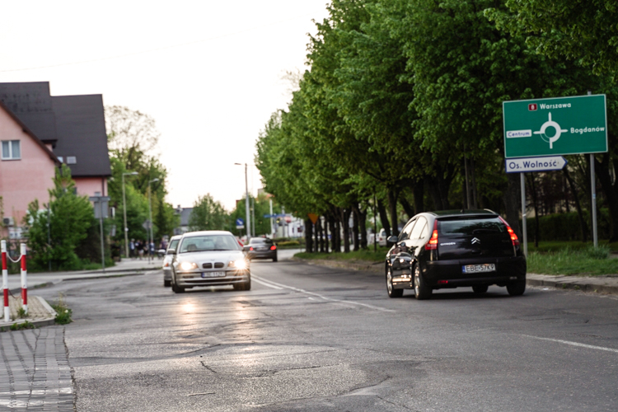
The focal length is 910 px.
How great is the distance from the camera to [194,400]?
6730 mm

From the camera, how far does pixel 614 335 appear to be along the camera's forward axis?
9.36 m

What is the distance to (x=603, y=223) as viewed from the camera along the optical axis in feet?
149

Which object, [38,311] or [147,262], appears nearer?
[38,311]

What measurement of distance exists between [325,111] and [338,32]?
10.7 feet

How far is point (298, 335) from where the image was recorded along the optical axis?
35.7 feet

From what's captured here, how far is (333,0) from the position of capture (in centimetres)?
3434

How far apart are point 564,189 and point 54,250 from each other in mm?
28075

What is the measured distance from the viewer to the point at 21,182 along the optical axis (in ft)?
197

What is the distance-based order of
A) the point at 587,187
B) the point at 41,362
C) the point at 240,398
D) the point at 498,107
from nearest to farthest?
the point at 240,398
the point at 41,362
the point at 498,107
the point at 587,187

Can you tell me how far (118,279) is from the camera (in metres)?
35.8

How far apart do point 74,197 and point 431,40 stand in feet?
89.2

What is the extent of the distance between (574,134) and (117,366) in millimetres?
17316

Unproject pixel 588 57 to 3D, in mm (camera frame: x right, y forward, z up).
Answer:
(5025, 16422, 2672)

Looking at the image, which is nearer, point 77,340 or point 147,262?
point 77,340

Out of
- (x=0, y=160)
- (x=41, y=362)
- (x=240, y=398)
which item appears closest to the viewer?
(x=240, y=398)

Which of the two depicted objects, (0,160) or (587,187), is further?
(0,160)

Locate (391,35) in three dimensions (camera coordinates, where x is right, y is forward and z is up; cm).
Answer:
(228, 2517, 471)

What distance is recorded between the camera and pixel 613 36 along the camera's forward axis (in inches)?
584

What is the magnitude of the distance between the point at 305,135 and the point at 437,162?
1083cm

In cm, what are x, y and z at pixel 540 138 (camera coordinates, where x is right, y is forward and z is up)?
(603, 2377, 175)

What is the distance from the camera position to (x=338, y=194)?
4644 centimetres

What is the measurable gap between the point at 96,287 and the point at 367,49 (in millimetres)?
11203
